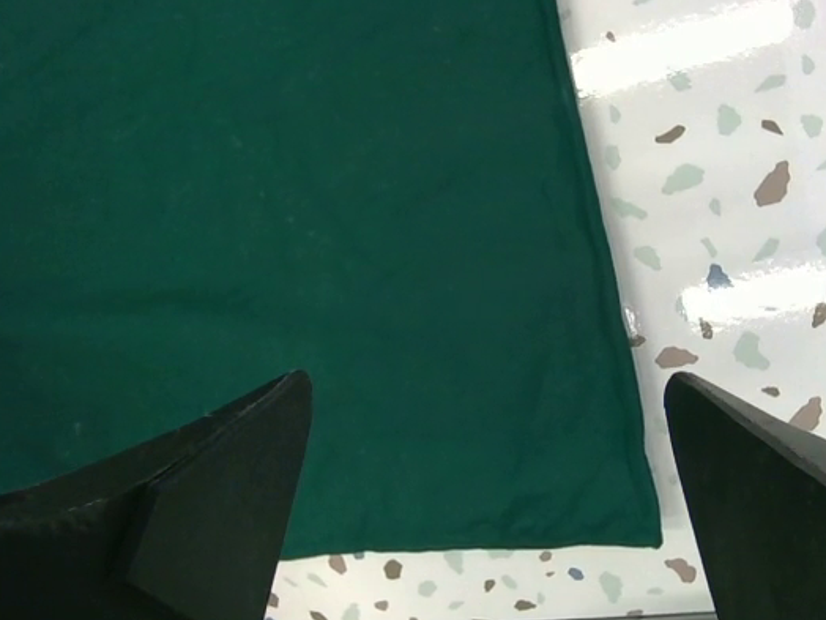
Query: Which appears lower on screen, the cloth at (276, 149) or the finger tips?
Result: In the shot, the finger tips appear lower than the cloth at (276, 149).
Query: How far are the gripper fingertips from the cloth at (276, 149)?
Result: That's about 24.8 cm.
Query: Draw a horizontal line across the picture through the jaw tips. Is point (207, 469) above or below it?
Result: Point (207, 469) appears below the jaw tips in the picture.
